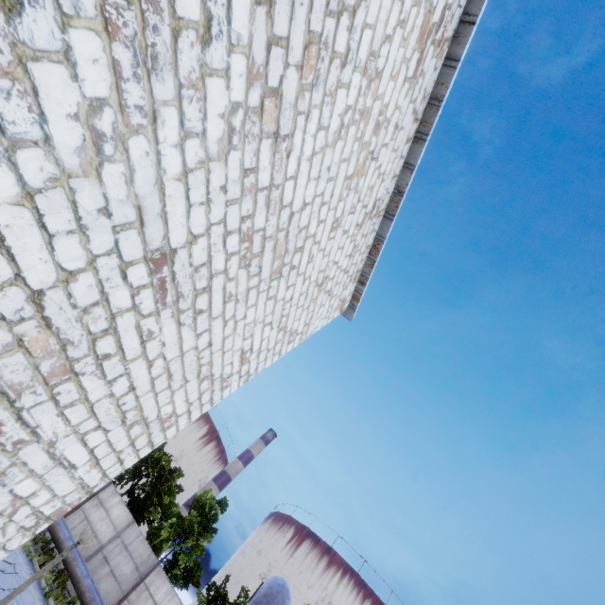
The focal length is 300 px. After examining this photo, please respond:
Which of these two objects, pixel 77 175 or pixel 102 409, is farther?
pixel 102 409

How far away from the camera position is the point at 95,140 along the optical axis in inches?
92.7

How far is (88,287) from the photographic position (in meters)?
2.97

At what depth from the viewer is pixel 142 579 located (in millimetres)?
16500

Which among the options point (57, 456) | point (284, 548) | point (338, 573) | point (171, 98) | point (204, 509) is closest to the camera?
point (171, 98)

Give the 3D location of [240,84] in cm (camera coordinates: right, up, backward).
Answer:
(-61, 213, -296)

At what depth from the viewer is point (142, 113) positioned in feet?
8.15

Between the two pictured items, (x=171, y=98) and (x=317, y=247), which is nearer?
(x=171, y=98)

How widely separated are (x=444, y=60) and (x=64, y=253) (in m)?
6.76

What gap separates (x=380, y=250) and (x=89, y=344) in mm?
6632

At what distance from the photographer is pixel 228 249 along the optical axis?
4.12 meters

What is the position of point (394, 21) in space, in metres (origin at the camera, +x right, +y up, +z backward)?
(1.23, 3.75, -4.03)

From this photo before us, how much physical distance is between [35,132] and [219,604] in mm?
24973

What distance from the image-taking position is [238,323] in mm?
5371

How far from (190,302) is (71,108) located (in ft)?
8.03

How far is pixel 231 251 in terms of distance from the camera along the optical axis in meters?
4.19

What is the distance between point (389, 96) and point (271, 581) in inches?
334

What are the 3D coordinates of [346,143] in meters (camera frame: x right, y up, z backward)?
(0.69, 2.50, -4.75)

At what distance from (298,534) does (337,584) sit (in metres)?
13.6

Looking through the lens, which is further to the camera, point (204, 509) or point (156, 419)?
point (204, 509)

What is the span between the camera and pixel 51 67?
1.96 meters

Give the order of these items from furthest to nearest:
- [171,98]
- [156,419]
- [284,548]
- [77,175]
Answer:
[284,548]
[156,419]
[171,98]
[77,175]

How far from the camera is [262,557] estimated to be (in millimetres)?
73000
